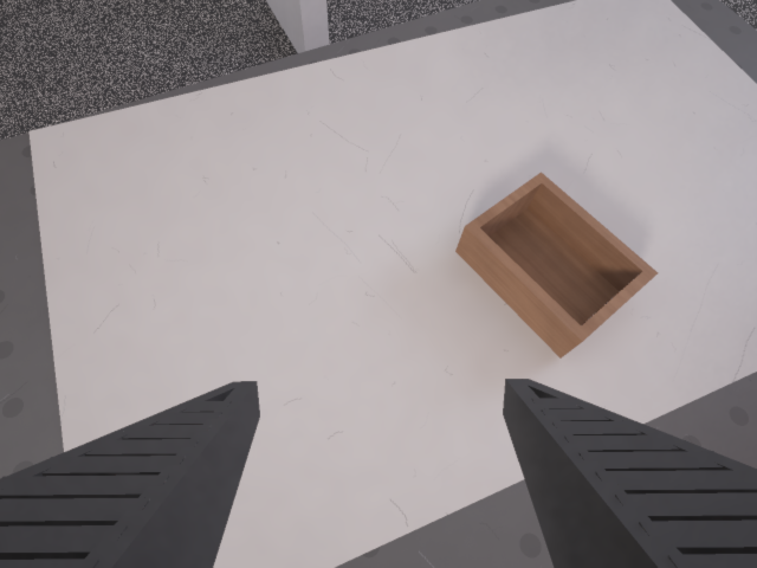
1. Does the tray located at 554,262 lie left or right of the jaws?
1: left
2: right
2
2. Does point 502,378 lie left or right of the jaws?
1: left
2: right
2
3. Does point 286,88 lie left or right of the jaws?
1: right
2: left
2
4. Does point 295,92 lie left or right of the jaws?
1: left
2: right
1
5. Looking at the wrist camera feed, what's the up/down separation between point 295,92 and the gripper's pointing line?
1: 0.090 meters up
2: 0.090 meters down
1
